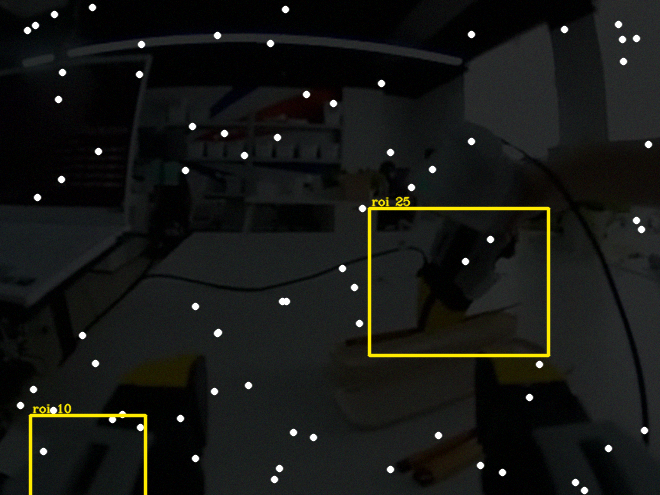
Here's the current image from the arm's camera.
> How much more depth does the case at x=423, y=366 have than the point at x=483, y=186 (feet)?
0.3
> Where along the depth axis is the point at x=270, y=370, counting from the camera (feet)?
1.0
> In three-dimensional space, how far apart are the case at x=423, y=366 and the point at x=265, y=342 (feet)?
0.6
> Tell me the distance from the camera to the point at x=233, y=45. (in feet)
13.0
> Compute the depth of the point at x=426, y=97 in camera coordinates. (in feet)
16.1
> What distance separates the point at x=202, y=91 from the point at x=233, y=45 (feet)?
3.0
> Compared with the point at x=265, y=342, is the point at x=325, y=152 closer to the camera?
Nope
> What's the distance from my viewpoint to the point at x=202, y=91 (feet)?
14.8
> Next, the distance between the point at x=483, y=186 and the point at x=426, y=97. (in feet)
17.9
